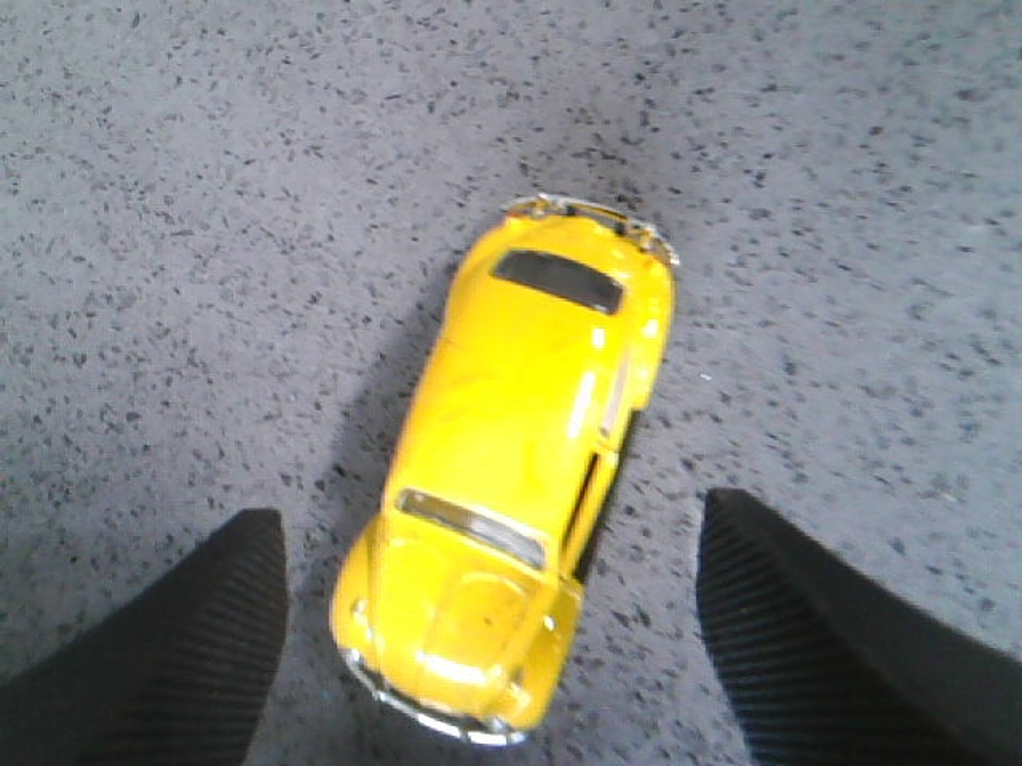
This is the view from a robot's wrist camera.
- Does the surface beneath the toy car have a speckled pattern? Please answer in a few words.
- Yes, it is speckled.
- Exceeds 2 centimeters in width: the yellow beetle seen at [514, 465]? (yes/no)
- yes
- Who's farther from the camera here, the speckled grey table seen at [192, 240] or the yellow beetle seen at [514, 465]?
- the speckled grey table
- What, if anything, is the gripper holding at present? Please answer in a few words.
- Nothing at present.
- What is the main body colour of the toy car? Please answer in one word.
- Yellow
